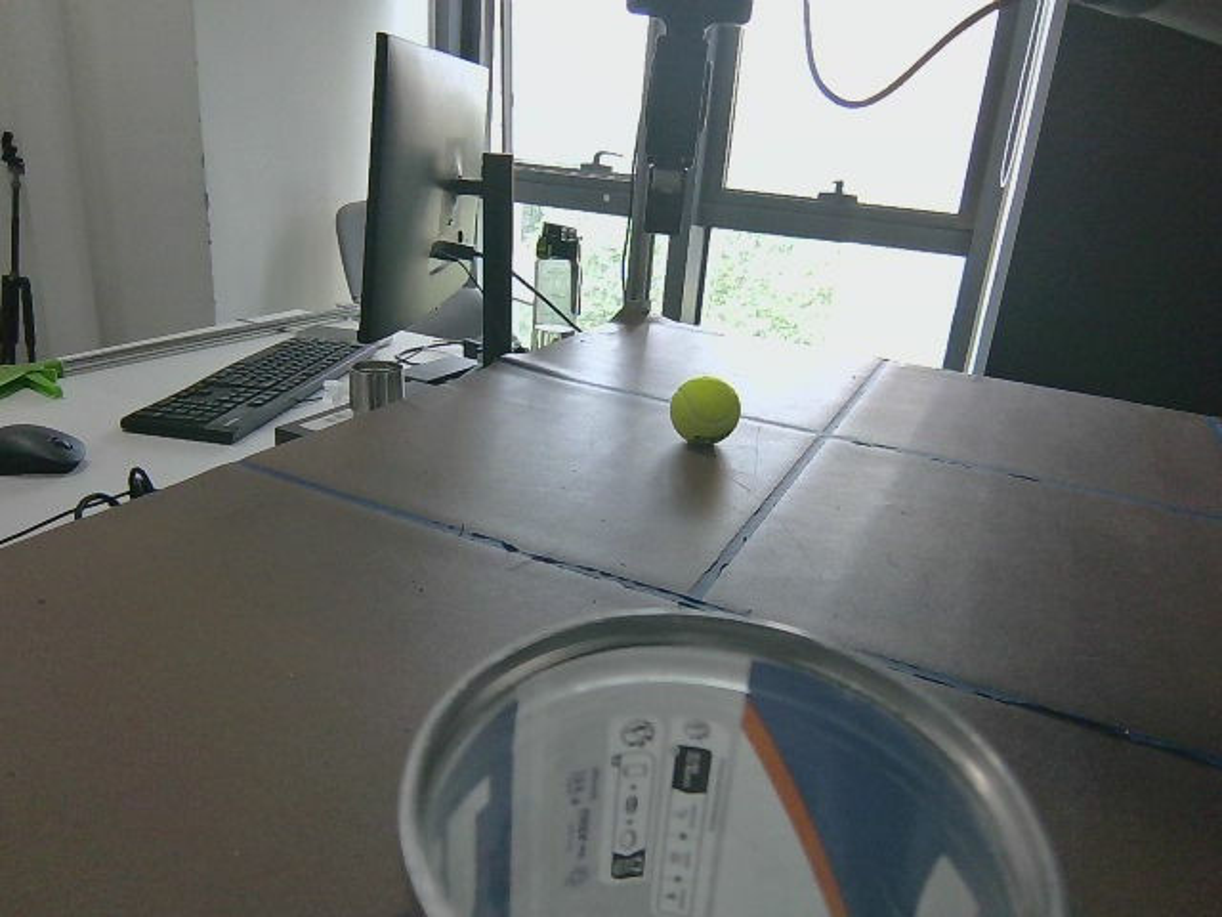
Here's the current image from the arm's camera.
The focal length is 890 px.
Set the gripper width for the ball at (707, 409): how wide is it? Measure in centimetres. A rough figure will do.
6 cm
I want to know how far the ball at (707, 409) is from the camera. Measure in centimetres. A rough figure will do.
83 cm
